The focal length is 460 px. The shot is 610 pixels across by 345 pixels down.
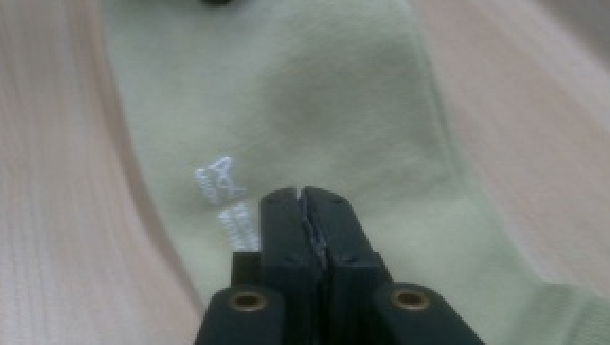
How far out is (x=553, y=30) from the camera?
0.577ft

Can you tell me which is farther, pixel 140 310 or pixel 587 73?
pixel 587 73

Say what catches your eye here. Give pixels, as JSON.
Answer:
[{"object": "sock", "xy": [308, 79]}]

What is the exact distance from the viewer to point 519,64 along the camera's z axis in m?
0.168

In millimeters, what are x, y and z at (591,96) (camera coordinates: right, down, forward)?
(92, -24, 160)

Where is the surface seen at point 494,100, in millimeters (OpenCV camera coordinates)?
(62, -24, 160)

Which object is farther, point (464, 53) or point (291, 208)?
point (464, 53)

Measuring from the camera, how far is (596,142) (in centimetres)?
15.1

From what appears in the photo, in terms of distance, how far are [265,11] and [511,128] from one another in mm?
88

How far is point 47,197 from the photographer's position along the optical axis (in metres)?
0.145

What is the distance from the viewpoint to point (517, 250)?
13.3 centimetres

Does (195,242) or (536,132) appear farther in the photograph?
(536,132)

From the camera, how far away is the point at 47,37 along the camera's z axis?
18.6 centimetres

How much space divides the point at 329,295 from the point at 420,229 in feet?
0.218

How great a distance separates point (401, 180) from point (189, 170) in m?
0.057

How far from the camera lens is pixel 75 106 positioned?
16.5 cm

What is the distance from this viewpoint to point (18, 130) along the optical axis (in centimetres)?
16.1

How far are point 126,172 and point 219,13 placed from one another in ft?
0.205
